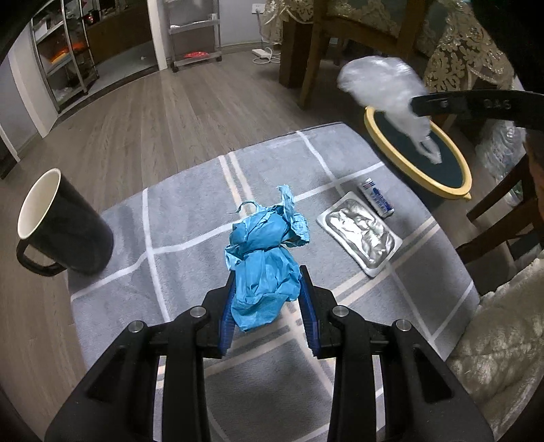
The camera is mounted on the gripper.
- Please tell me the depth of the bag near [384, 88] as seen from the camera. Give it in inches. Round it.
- 5 in
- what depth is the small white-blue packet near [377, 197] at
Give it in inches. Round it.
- 10 in
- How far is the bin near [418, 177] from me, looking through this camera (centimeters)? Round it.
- 25 cm
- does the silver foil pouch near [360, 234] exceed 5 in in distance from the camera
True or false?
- True
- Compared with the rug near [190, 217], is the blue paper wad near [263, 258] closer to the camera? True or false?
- True
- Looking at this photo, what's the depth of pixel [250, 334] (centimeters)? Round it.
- 18 cm
